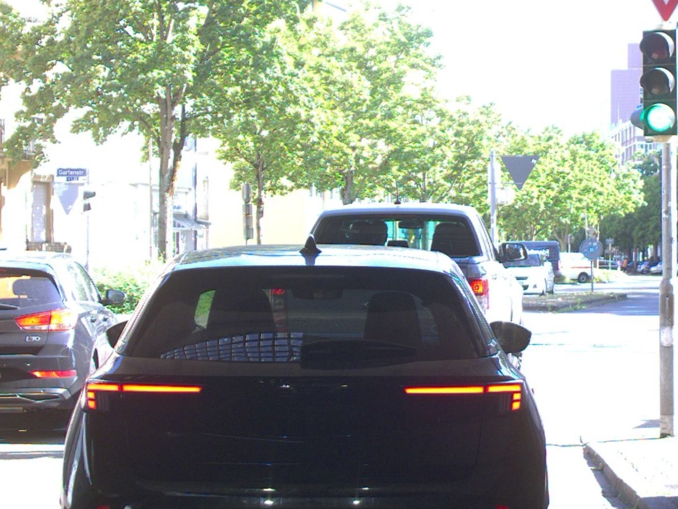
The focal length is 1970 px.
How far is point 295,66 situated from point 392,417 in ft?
149

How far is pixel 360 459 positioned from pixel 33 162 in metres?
48.0

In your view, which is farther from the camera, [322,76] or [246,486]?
[322,76]

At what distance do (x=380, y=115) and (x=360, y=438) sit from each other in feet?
221

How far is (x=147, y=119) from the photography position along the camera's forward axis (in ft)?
196

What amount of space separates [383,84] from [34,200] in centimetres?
1151

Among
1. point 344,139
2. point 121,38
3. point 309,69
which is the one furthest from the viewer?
point 344,139

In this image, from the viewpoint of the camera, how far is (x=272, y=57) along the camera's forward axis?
170 ft

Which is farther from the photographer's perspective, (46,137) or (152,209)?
(152,209)

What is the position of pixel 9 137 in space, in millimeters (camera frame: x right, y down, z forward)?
(-9627, -3402, 57932)

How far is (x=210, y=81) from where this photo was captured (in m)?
49.2

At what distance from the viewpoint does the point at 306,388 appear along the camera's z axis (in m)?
6.61

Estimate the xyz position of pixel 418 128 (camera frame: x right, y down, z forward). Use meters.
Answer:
(3.01, -4.74, 74.45)

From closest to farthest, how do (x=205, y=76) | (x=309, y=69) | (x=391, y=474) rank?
1. (x=391, y=474)
2. (x=205, y=76)
3. (x=309, y=69)

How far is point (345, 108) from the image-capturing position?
6097 centimetres

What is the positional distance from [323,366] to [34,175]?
5455cm

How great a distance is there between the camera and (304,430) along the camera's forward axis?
6.62 m

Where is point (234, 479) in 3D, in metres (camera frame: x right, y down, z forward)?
(-0.35, 0.74, 6.54)

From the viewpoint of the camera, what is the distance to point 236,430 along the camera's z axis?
22.2ft

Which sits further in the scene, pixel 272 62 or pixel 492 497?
pixel 272 62

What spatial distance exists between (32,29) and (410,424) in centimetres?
4673

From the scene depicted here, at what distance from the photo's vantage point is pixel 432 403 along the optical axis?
6.53m

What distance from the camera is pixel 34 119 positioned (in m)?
61.0
